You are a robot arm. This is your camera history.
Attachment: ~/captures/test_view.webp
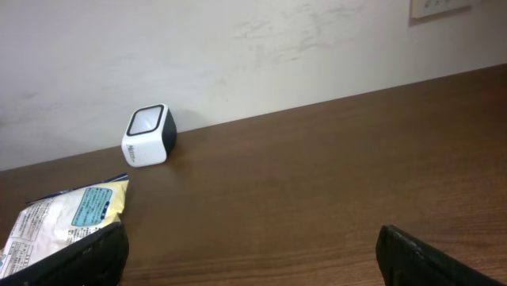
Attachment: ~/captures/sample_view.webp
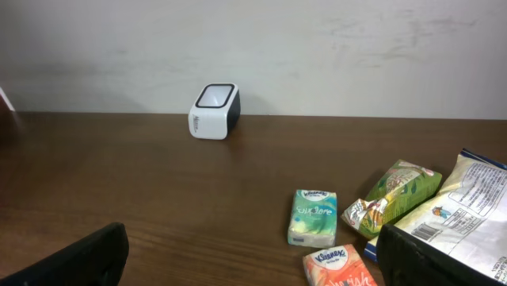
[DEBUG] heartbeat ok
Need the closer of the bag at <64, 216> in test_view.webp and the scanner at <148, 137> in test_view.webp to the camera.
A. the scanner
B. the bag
B. the bag
